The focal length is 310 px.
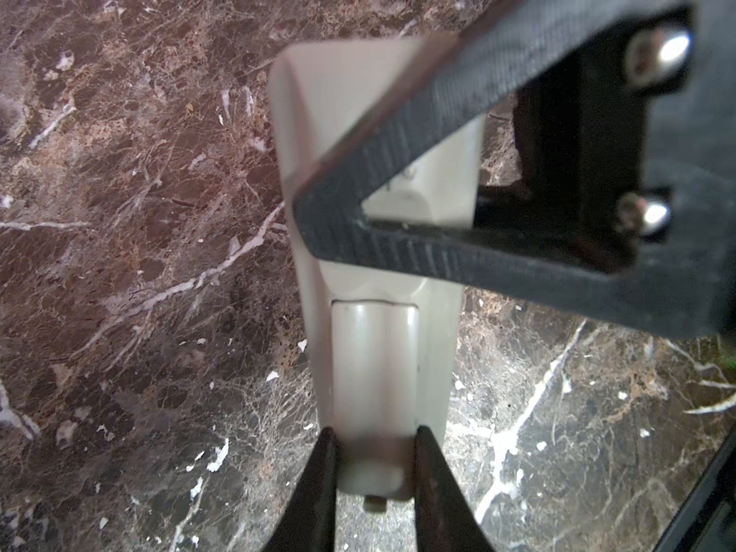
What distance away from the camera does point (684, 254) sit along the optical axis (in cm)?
4.8

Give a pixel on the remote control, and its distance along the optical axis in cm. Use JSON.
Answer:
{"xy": [325, 95], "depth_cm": 6.4}

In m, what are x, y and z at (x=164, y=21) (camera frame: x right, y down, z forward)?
(-0.164, -0.192, 0.248)

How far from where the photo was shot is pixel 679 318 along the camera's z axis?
5.3cm

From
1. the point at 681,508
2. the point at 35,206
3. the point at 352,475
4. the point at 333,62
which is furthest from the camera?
the point at 35,206

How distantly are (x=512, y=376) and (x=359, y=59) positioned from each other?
0.705ft

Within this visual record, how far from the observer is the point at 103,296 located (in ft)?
0.732

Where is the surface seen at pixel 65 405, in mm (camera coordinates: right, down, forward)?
(-203, 81, 215)

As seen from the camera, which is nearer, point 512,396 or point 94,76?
point 512,396

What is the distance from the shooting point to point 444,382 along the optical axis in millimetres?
105

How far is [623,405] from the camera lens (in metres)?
0.215

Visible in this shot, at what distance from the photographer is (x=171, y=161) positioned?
23.5cm

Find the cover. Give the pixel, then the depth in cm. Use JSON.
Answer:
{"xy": [374, 373], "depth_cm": 8.6}

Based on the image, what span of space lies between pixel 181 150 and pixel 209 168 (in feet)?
0.085

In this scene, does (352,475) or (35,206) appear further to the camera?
(35,206)

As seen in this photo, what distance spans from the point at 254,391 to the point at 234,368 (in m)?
0.020

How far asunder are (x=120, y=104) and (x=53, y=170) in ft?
0.220

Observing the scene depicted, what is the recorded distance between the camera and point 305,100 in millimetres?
65

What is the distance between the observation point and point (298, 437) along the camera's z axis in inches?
8.37
